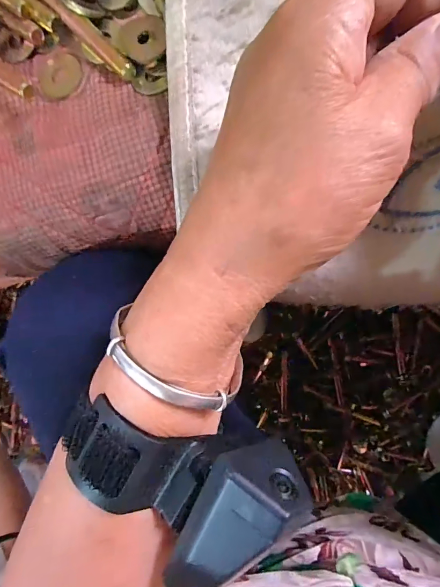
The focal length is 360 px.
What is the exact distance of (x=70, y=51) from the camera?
0.657 ft

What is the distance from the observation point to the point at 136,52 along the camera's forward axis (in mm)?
189

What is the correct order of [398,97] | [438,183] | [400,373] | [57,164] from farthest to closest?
1. [400,373]
2. [57,164]
3. [438,183]
4. [398,97]

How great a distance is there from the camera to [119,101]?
0.192 m

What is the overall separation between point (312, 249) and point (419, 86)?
0.059m

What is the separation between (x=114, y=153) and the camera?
0.188 metres

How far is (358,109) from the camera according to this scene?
0.328 ft

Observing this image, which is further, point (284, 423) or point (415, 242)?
point (284, 423)

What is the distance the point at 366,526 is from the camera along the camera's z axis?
0.274 meters

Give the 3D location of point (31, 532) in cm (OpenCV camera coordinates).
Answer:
(-8.8, 11.2, 16.8)

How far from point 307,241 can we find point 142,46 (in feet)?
0.512

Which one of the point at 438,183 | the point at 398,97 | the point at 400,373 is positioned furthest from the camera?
the point at 400,373

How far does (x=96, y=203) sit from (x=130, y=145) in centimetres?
3.6

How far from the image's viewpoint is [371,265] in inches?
6.98

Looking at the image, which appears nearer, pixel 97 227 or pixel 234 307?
pixel 234 307

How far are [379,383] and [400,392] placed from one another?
0.033 meters

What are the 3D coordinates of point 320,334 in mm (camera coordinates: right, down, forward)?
(165, 67, 593)

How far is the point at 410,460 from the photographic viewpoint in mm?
565

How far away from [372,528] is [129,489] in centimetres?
22.6

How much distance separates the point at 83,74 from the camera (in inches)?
7.79

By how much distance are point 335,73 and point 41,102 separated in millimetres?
172

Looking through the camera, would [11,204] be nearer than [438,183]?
No

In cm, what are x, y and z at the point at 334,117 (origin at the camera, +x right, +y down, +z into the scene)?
(3.1, -4.8, 9.7)
